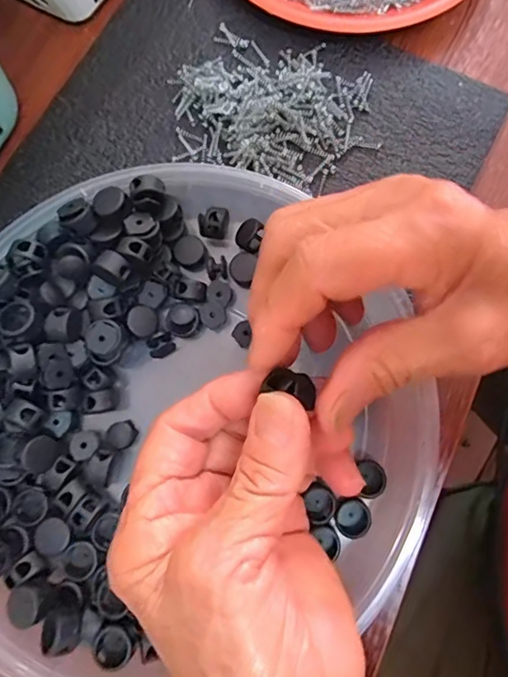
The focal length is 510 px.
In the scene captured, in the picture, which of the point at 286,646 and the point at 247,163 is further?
the point at 247,163

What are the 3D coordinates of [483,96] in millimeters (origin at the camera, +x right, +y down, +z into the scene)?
(139, -146, 278)

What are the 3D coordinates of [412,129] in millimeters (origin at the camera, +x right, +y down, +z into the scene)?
(95, -125, 282)

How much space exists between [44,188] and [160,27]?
0.409ft

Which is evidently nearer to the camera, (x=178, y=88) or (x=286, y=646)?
(x=286, y=646)

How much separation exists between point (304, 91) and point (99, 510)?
247mm

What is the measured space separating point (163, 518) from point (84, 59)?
277 mm

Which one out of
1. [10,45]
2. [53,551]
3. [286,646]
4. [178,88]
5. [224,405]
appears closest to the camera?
[286,646]

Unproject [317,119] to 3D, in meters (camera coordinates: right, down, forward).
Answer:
(0.037, -0.129, 0.281)

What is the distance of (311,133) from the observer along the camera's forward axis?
282 millimetres

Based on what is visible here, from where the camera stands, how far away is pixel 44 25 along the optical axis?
1.062 ft

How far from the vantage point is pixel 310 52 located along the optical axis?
0.957 ft

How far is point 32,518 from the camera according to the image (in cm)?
26.5

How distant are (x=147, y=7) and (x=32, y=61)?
0.081 meters

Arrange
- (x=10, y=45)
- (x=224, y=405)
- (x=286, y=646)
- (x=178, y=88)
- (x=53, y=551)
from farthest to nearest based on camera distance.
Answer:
(x=10, y=45)
(x=178, y=88)
(x=53, y=551)
(x=224, y=405)
(x=286, y=646)

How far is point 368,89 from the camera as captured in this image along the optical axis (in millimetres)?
284

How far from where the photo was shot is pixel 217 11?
29.9 cm

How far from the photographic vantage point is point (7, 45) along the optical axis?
328 mm

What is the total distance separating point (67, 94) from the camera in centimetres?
30.7

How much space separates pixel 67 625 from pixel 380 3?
36.9cm

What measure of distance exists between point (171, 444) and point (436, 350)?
99 mm

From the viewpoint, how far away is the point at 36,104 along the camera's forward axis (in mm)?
310
